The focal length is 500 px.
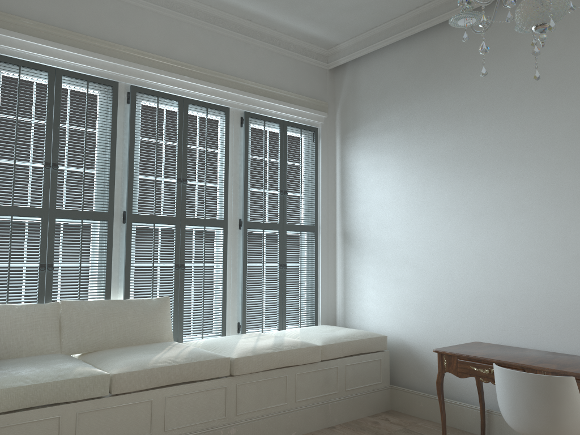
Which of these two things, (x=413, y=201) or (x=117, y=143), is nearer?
(x=117, y=143)

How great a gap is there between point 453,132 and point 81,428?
3.30m

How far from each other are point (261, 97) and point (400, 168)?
138cm

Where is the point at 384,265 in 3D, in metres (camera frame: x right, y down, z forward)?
(0.84, 0.43, 4.49)

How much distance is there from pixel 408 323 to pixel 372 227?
36.2 inches

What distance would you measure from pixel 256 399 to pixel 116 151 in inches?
80.0

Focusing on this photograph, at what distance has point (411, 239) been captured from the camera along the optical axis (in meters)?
4.27

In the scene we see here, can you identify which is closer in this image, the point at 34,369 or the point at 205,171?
the point at 34,369

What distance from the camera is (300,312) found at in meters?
4.64

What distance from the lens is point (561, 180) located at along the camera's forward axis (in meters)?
3.35

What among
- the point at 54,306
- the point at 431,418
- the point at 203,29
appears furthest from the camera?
the point at 203,29

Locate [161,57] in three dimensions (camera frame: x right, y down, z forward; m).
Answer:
(-0.99, -1.24, 3.89)

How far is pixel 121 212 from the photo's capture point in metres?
3.69

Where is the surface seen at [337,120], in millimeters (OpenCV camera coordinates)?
(477, -975, 5069)

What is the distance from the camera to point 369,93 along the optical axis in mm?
4748

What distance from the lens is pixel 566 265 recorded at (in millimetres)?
3297

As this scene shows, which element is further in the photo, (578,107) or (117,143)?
(117,143)

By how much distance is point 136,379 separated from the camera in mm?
2859

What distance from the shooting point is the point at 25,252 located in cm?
332

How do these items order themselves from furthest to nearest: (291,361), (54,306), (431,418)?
(431,418) > (291,361) > (54,306)

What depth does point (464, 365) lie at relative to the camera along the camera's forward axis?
3137 millimetres

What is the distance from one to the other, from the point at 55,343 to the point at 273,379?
144cm

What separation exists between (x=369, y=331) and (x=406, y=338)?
0.42m
